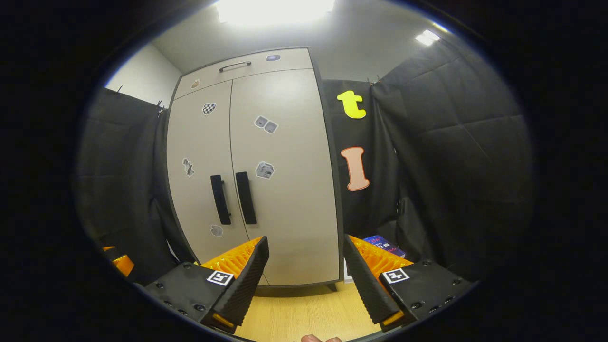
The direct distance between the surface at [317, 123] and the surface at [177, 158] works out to 0.43 m.
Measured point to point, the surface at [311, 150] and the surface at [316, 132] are 0.05 m apart.
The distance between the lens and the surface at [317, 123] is 0.36 m.
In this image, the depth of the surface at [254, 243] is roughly 0.13 m.
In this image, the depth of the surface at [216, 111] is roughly 0.35 m.
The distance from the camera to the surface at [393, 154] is 0.93 m.
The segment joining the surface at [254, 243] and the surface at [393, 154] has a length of 1.07 m.
